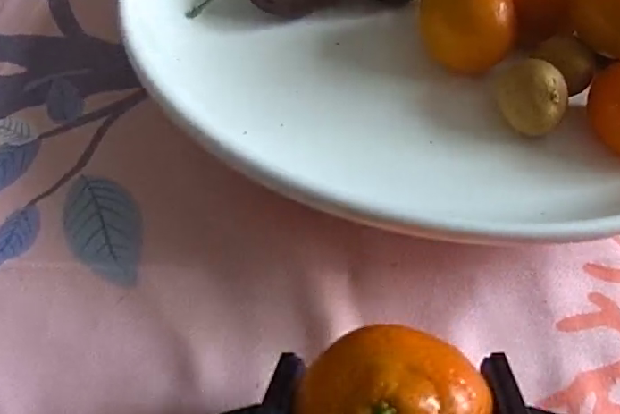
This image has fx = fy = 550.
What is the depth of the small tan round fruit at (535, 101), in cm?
18.8
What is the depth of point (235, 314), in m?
0.15
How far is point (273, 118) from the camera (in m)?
0.17
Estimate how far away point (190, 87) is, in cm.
16.9
